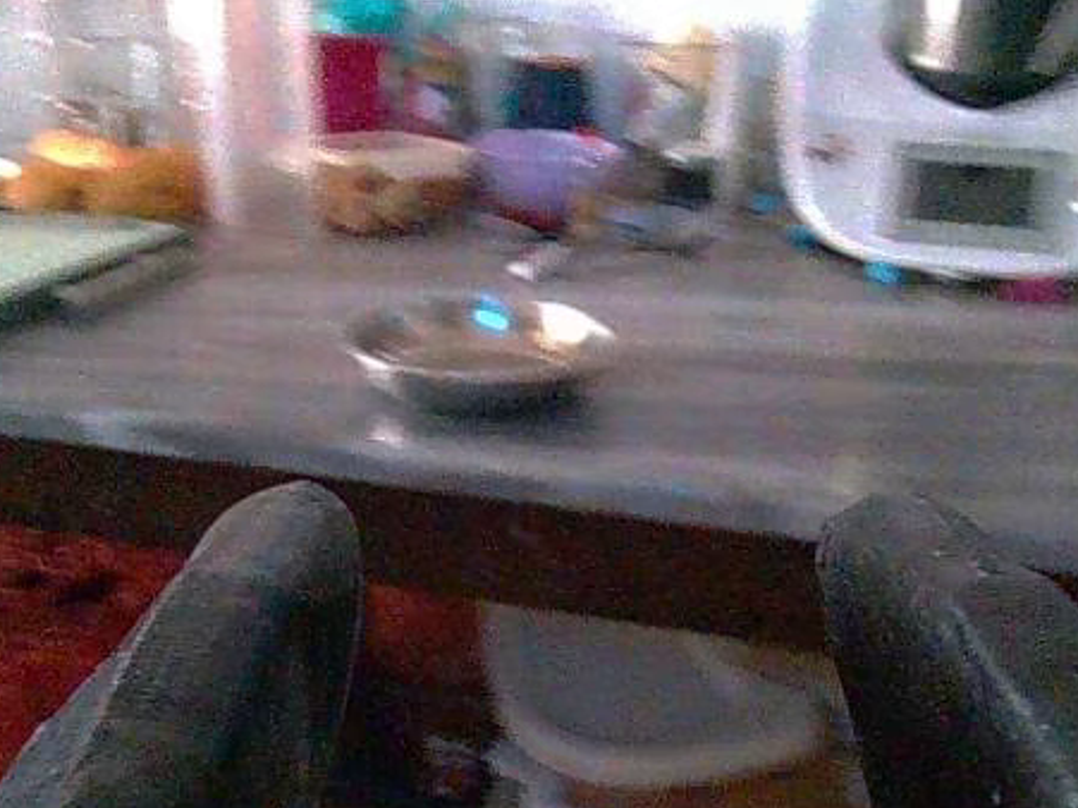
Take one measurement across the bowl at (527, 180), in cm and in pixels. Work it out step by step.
Actual size ≈ 10.3 cm
Edge pixels: (481, 180), (603, 180)
Size in pixels = 603 − 481 = 122 px
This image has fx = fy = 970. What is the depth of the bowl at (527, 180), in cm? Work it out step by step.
Distance from the camera = focal length × actual size ÷ size in pixels = 970 × 10.3 ÷ 122 = 81.9 cm
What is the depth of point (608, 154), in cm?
79.1
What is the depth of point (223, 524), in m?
0.089
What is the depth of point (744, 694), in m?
0.858
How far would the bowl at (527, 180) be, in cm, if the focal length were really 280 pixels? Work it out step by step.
Distance from the camera = focal length × actual size ÷ size in pixels = 280 × 10.3 ÷ 122 = 23.6 cm
